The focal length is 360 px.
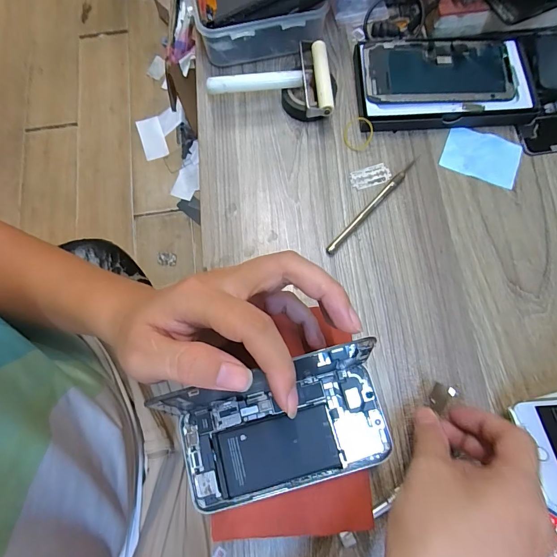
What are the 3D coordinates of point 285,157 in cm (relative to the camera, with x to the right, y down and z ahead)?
(0.8, -12.6, 37.2)

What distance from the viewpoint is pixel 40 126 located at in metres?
1.243

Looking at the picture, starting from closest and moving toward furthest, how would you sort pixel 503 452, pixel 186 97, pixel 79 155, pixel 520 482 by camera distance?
pixel 520 482
pixel 503 452
pixel 186 97
pixel 79 155

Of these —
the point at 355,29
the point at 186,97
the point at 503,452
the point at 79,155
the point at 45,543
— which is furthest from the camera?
the point at 79,155

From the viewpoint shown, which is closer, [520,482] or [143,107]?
[520,482]

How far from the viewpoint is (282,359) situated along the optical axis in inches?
7.59

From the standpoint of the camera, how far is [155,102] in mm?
1254

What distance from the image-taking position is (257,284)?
219 millimetres

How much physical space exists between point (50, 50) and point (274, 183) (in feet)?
4.953

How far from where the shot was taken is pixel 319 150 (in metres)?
0.373

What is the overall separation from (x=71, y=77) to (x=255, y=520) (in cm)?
156.8

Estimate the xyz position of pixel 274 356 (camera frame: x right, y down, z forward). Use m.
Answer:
(-0.002, 0.042, 0.193)

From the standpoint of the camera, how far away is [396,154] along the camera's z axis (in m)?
0.367

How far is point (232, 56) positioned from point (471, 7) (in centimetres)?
25.2

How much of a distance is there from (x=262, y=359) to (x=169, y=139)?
3.938ft

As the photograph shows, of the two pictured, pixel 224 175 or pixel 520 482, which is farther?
pixel 224 175

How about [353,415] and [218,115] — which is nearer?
[353,415]

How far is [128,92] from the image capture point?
1.264 m

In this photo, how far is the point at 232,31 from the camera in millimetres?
353

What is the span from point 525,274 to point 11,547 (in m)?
0.441

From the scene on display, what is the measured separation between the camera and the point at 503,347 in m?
0.316

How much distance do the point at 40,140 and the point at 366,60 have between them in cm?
128.7

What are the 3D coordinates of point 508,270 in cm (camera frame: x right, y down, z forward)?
(21.6, -0.7, 33.4)
